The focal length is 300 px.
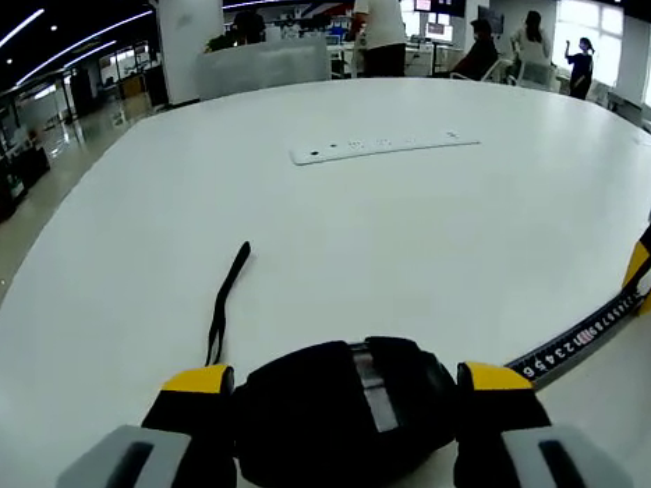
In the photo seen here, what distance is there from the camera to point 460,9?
2.551m

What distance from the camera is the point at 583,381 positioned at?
0.395 feet

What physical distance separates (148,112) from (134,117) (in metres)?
0.577

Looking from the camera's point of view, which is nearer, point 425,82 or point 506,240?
point 506,240

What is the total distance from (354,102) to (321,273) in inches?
20.57

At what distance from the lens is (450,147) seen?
0.395m

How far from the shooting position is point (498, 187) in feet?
0.994

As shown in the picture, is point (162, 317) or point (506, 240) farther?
point (506, 240)

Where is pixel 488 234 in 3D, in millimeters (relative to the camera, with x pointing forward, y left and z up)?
(240, -149, 8)

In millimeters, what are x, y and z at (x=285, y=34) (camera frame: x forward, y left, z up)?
(4542, 889, 3977)

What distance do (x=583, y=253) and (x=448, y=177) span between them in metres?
0.182

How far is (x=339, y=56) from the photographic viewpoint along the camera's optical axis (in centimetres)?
292.3

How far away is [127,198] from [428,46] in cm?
379.8

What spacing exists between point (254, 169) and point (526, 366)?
14.16 inches

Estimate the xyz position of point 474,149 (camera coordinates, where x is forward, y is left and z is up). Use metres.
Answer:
(0.387, -0.224, 0.143)

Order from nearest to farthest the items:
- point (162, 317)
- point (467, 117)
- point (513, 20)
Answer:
1. point (162, 317)
2. point (467, 117)
3. point (513, 20)

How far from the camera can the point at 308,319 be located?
0.624ft

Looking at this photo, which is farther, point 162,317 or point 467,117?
point 467,117

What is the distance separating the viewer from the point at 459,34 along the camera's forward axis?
2916 millimetres

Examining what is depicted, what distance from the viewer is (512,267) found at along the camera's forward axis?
207mm

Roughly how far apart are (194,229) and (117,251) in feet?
0.318

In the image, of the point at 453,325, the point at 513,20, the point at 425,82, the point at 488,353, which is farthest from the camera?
the point at 513,20

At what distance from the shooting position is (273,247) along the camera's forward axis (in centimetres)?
24.8
